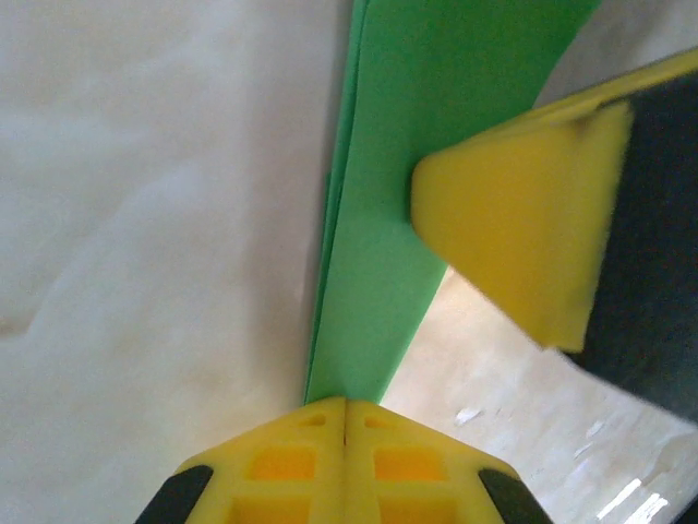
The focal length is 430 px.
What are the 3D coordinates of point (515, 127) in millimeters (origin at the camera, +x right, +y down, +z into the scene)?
(29, -23, 71)

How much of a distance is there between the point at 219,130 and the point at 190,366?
0.04m

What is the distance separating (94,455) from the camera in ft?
0.23

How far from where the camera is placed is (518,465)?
0.14m

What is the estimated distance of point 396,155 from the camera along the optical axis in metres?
0.08

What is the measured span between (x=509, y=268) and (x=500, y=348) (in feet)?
0.20

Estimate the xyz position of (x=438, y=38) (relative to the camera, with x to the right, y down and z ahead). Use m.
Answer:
(0.018, -0.041, 0.077)

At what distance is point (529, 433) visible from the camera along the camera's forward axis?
5.54 inches

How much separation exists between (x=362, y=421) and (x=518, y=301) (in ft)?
0.12

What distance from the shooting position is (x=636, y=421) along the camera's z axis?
18.5 centimetres

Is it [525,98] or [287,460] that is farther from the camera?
[525,98]

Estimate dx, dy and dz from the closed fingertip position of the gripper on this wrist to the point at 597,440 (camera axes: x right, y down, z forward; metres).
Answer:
(0.102, 0.036, 0.076)

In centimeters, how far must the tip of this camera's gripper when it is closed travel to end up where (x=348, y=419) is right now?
1.5

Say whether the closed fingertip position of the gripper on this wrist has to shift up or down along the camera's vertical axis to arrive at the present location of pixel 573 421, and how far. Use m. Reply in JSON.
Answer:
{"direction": "down", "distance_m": 0.022}

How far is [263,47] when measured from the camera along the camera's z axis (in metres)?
0.06

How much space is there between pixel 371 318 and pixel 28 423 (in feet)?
0.20

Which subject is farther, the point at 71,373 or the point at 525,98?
the point at 525,98

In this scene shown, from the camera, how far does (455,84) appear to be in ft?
0.27

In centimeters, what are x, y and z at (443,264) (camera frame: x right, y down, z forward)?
(2.3, 0.0, 9.6)

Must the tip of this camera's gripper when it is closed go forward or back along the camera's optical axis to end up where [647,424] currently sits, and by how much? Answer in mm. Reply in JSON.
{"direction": "forward", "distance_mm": 99}

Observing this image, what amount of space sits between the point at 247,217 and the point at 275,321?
0.067ft

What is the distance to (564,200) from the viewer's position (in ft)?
0.18

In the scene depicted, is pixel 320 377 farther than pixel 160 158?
Yes

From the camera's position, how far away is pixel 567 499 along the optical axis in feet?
0.57

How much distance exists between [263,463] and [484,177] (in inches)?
2.28
